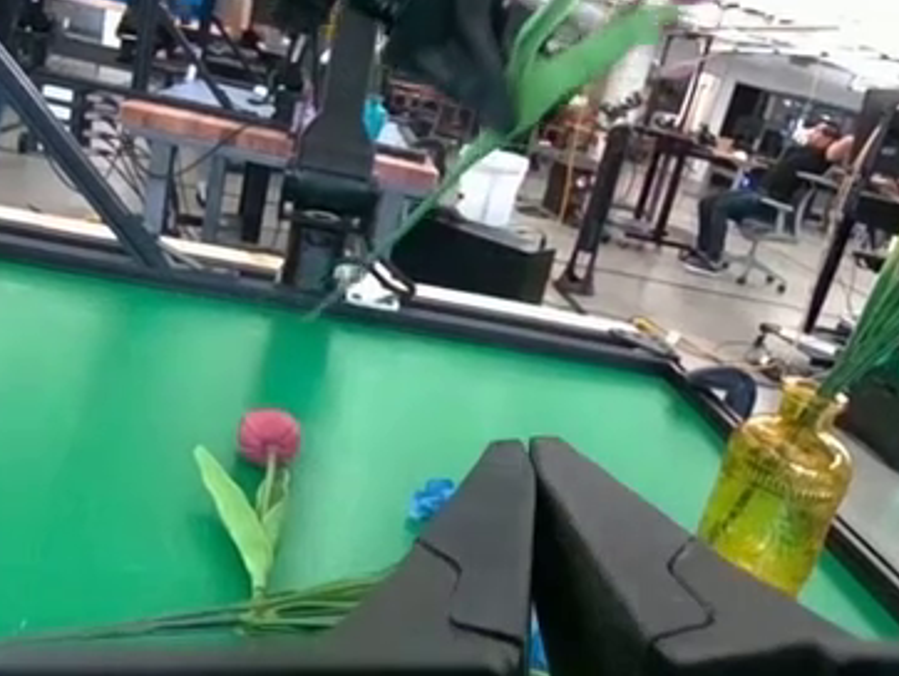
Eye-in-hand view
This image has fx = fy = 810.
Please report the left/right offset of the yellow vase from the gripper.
Right: 7 inches.
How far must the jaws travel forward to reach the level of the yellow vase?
11 inches.
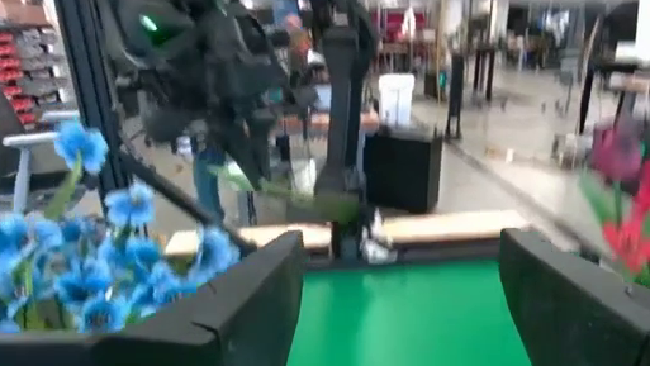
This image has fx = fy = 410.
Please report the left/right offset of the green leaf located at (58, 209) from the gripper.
Left: 8 inches.
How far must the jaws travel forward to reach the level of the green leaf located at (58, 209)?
5 inches.
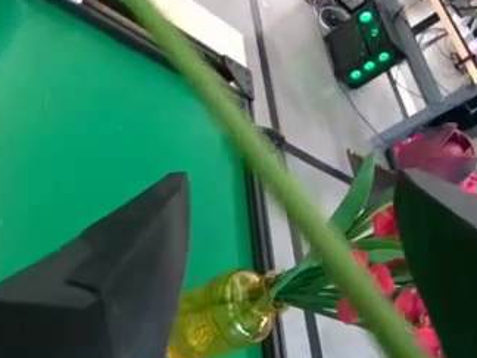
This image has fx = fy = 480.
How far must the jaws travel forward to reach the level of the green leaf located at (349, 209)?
7 inches.
